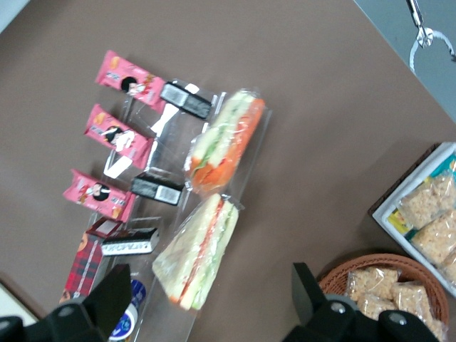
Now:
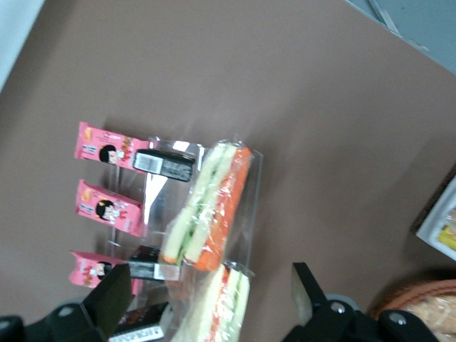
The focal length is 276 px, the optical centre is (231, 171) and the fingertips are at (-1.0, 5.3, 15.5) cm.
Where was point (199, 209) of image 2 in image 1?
[221, 132]
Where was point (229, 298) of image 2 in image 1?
[221, 221]
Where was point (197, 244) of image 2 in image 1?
[219, 155]
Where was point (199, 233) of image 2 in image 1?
[221, 147]
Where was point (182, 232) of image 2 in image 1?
[207, 144]
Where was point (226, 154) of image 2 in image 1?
[245, 99]
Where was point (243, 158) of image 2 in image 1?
[259, 106]
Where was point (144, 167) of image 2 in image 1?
[170, 98]
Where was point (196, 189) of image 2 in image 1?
[219, 118]
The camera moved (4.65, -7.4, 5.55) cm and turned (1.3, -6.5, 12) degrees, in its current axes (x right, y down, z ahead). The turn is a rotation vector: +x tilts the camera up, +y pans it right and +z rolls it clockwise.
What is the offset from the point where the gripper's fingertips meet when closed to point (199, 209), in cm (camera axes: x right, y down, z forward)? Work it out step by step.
Same point in image 1: (221, 132)
Lens distortion: small
With the camera's turn undone = (221, 132) rotated by (-1.3, 6.5, -12) degrees = (245, 138)
Parallax in y = 138 - 209 = -71 px
Pixels from centre = 138 - 171 = -33 px
Depth = (focal length × move down - pixels from centre × move ahead) / parallax = (276 × (-7.4) - (-33) × 5.55) / (-71) = (-2042.4 - (-183.15)) / (-71) = -1859.25 / (-71) = 26.2 cm
Right of the camera = (x - centre x) × depth / focal length = (199 - 231) × 26.2 / 276 = -3.0 cm
Down from the camera = (y - centre y) × depth / focal length = (209 - 171) × 26.2 / 276 = 3.6 cm
Offset = (right, down, depth) - fingertips = (-3.0, 3.6, 26.2) - (-1.0, 5.3, 15.5) = (-2.0, -1.7, 10.7) cm
Between the fingers? no
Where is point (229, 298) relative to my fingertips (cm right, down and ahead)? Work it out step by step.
Same point in image 1: (221, 221)
Lens distortion: small
With the camera's turn undone = (221, 221) rotated by (-1.3, 6.5, -12) degrees = (264, 225)
Parallax in y = 225 - 298 = -73 px
Pixels from centre = 225 - 171 = 54 px
Depth = (focal length × move down - pixels from centre × move ahead) / parallax = (276 × (-7.4) - 54 × 5.55) / (-73) = (-2042.4 - 299.7) / (-73) = -2342.1 / (-73) = 32.1 cm
Right of the camera ≈ -0.2 cm
Down from the camera ≈ 15.0 cm
Offset = (right, down, depth) - fingertips = (-0.2, 15.0, 32.1) - (-1.0, 5.3, 15.5) = (0.8, 9.7, 16.6) cm
Between the fingers? no
